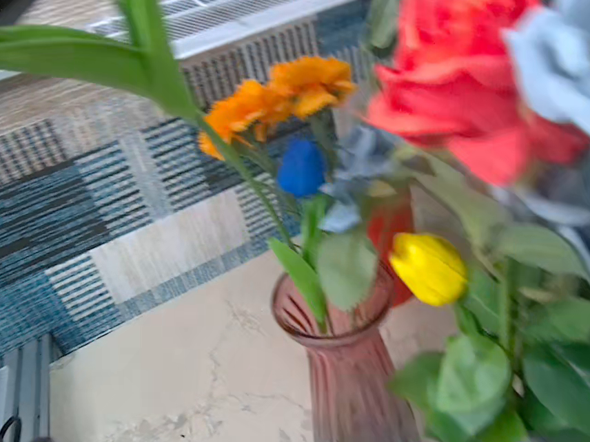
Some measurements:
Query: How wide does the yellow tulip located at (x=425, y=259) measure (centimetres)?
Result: 3.3 centimetres
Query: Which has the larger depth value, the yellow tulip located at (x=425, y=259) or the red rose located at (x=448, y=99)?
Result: the yellow tulip
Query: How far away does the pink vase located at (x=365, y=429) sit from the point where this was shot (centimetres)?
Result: 40.0 centimetres
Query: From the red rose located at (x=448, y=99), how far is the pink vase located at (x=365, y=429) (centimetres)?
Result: 32.1 centimetres
